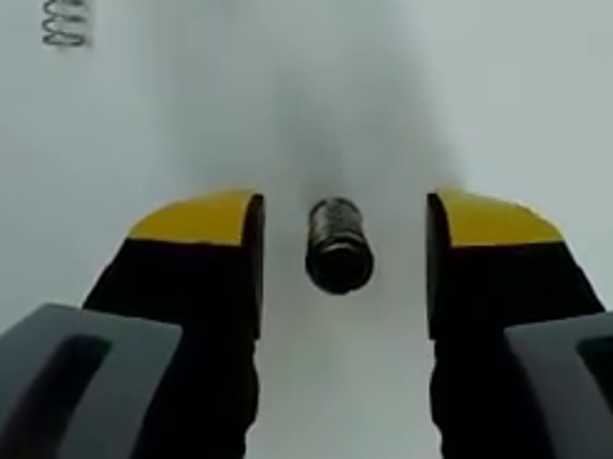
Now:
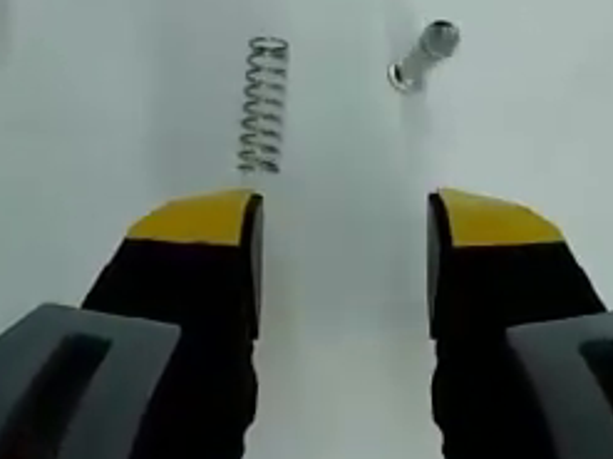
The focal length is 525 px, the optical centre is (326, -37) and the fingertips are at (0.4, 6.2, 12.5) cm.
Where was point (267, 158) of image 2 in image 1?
[73, 29]
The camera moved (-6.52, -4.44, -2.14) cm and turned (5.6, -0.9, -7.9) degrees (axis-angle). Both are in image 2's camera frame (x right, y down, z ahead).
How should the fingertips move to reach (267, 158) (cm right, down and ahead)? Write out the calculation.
Same point in image 1: (73, 29)
Lens distortion: too large to triangulate
Depth by eye ~ 19.0 cm
Right of the camera ~ -2.2 cm
Down from the camera ~ 7.5 cm
From the fingertips = (right, down, depth) - fingertips = (-2.2, 7.5, 19.0) - (0.4, 6.2, 12.5) = (-2.6, 1.3, 6.5) cm
Would the fingertips close on that exact spot? no
